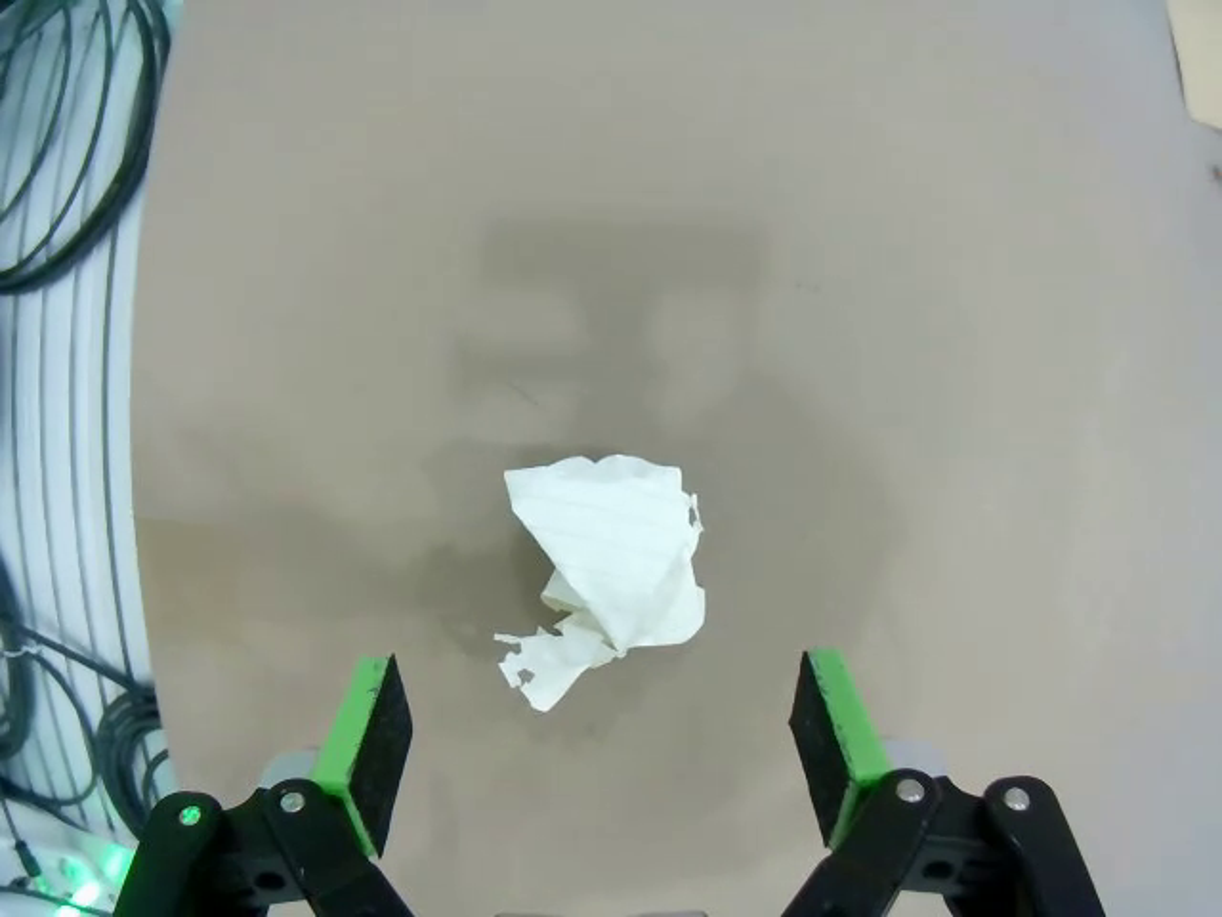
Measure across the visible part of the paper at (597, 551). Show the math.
Real span ~ 5.0 cm
Edges: (594, 463), (601, 666)
Apparent span = sqrt((601 - 594)**2 + (666 - 463)**2) = 203 px
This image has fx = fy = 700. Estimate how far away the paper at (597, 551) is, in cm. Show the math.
Depth = focal length * real span / apparent span = 700 * 5.0 / 203 = 17.2 cm
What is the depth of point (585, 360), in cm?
18.8
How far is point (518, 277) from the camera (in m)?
0.18
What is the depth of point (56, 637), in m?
0.34
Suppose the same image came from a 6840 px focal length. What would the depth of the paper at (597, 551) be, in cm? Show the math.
Depth = focal length * real span / apparent span = 6840 * 5.0 / 203 = 168.5 cm
